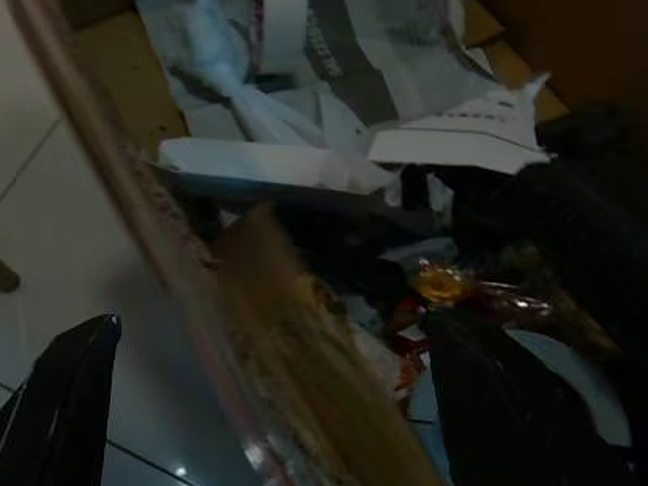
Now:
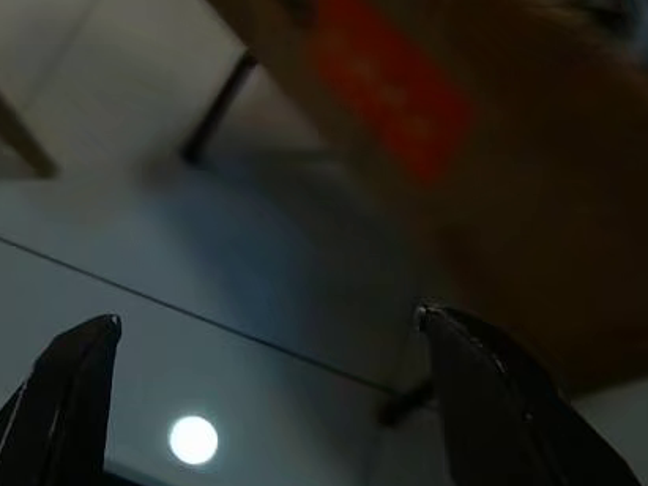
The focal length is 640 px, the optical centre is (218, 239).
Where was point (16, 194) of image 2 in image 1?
out of view
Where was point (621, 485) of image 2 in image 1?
on the gripper
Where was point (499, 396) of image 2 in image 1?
on the gripper
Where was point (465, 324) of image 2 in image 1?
on the gripper
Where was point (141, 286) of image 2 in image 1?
hidden
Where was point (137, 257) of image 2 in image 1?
hidden
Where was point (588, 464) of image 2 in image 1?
on the gripper
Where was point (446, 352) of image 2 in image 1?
on the gripper
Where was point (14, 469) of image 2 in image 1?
on the gripper
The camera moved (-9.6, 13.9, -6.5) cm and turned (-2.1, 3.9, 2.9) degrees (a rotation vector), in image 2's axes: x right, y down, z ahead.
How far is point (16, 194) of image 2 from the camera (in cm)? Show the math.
Same point in image 1: out of view, so can't triangulate
Depth ≈ 88.3 cm
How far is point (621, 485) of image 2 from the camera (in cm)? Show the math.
Same point in image 1: it moves with the camera, so can't triangulate
Depth ≈ 7.0 cm
